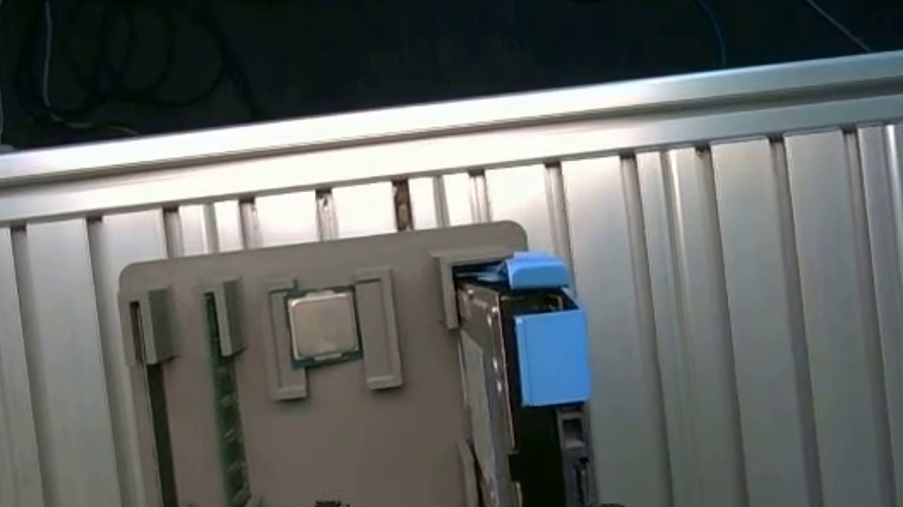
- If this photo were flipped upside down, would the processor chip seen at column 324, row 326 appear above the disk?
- no
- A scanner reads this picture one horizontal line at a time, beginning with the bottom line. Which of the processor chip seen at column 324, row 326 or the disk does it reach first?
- the disk
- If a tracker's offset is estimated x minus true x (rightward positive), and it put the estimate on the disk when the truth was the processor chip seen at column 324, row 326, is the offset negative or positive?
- positive
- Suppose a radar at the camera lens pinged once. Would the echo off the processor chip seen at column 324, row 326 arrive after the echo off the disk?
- yes
